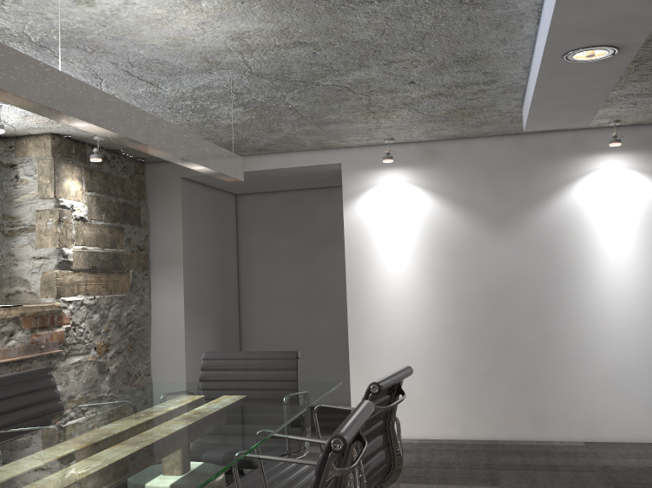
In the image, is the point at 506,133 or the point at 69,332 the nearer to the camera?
the point at 69,332

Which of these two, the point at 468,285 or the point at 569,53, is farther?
the point at 468,285

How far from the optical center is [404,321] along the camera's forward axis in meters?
5.64

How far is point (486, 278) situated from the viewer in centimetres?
553

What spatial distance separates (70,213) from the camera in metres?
4.92

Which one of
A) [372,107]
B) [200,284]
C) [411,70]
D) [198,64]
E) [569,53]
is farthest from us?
[200,284]

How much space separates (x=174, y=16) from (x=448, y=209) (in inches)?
126

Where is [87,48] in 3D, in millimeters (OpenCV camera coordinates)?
(-990, -810, 3130)

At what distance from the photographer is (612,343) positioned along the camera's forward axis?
535 cm

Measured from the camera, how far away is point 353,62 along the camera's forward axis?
139 inches

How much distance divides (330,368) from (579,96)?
13.1 ft

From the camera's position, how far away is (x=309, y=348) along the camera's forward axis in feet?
23.5

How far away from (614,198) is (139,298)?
139 inches

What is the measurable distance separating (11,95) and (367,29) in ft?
5.32

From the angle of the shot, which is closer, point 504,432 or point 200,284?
point 504,432

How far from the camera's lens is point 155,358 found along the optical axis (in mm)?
6026

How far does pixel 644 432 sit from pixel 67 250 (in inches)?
157

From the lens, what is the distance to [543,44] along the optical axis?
2980 mm

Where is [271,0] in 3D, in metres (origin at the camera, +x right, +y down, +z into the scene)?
(-0.19, -0.86, 2.68)

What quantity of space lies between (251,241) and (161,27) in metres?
4.49

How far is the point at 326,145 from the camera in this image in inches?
222

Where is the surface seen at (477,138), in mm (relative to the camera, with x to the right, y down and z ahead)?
(1093, -764, 5581)

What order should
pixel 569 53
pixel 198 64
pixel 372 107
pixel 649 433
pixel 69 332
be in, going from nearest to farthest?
pixel 569 53 → pixel 198 64 → pixel 372 107 → pixel 69 332 → pixel 649 433
